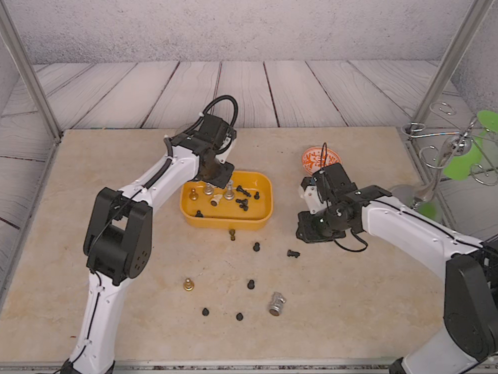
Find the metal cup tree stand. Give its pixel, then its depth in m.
(468, 150), 0.821 m
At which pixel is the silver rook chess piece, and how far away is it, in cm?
(277, 301), 86.9 cm
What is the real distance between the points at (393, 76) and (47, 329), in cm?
113.9
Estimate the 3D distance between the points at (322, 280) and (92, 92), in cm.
84.6
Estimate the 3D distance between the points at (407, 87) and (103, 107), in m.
0.95
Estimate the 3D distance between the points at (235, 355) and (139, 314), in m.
0.23
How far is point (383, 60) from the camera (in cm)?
107.9
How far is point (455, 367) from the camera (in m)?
0.54
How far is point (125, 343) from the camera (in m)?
0.83
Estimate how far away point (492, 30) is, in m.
0.93
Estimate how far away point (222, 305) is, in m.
0.88
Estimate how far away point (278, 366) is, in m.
0.81
